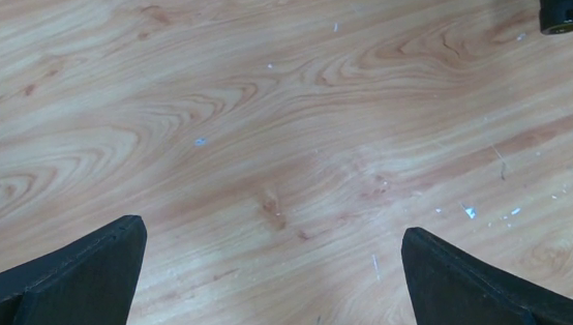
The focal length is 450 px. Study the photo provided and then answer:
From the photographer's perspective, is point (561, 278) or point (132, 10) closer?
point (132, 10)

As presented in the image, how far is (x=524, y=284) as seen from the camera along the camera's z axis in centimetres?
9.5

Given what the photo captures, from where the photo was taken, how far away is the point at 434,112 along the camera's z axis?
1.251 feet

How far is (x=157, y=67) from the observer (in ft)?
1.153

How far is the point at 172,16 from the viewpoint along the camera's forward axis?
1.165 ft

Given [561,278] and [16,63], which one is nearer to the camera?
[16,63]

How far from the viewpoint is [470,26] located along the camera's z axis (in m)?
0.390

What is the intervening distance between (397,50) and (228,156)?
16.8 cm

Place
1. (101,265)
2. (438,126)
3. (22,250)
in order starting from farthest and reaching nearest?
1. (438,126)
2. (22,250)
3. (101,265)

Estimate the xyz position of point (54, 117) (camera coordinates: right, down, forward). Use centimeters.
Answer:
(-17.9, -3.5, 33.9)

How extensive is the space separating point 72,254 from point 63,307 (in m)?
0.015

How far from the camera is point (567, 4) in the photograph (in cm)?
30.3

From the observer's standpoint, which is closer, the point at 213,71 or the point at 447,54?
the point at 213,71

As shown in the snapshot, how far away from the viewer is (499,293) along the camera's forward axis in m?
0.088

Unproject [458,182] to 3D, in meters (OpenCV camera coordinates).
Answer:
(0.145, 0.017, 0.381)

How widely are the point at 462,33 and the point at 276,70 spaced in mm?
165

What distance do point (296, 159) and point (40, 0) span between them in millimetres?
235

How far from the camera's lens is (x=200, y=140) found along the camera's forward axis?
1.158ft

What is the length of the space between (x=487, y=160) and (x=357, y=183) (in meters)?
0.117

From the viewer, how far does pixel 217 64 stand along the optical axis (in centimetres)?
35.8

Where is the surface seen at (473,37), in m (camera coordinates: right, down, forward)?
(0.160, -0.107, 0.389)

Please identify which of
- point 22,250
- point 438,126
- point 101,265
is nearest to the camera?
point 101,265

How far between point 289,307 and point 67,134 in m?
0.221
